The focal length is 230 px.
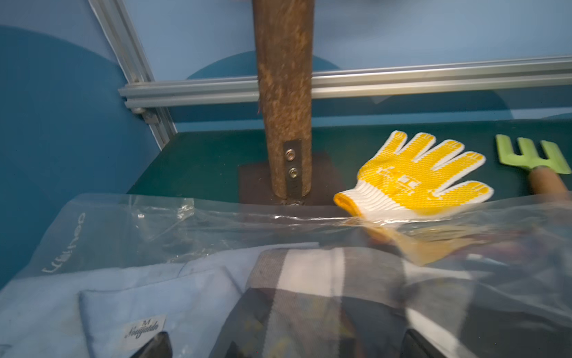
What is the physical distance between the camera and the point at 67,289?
0.175 metres

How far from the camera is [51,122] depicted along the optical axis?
288 millimetres

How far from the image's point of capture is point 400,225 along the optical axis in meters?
0.230

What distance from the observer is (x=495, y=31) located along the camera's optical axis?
1.140 feet

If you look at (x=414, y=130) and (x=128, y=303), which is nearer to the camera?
(x=128, y=303)

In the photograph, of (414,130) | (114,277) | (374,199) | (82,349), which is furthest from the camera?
(414,130)

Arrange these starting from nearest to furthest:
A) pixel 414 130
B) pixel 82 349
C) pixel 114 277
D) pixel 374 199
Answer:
pixel 82 349
pixel 114 277
pixel 374 199
pixel 414 130

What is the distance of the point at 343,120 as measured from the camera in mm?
403

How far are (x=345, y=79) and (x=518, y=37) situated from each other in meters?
0.265

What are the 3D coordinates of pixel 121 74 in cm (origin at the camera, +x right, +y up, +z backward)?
(-26.8, 15.9, -38.3)

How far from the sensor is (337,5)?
13.54 inches

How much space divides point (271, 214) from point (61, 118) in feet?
0.973

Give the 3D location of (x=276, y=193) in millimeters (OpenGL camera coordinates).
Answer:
(-11, -17, -274)

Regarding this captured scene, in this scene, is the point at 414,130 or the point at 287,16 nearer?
the point at 287,16

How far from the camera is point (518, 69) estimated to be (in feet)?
1.036

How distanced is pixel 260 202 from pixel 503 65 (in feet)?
1.223

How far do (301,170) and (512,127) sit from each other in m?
0.334

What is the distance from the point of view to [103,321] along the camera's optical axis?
160mm

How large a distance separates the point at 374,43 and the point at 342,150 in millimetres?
179

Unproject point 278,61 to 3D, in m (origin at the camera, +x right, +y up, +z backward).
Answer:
(-0.006, 0.087, -0.186)

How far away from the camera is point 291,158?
0.782ft

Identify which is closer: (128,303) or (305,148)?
(128,303)

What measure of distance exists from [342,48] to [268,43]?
0.816 feet
